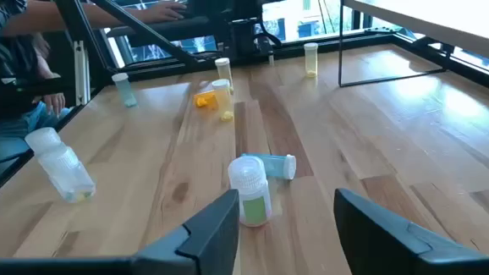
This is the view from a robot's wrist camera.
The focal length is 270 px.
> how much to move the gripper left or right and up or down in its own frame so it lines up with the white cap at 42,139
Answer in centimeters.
28.5 centimeters to the left; 4.5 centimeters down
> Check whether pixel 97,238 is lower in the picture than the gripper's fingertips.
yes
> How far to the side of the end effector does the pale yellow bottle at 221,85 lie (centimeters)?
7.6 centimeters to the left
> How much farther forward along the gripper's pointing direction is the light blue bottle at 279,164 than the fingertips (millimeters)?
182 millimeters
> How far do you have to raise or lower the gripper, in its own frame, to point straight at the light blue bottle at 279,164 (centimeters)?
6.2 centimeters down
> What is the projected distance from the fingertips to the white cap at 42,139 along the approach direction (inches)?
8.7 inches
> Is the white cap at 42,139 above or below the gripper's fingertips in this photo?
above
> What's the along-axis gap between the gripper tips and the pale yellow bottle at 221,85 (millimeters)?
322 millimeters
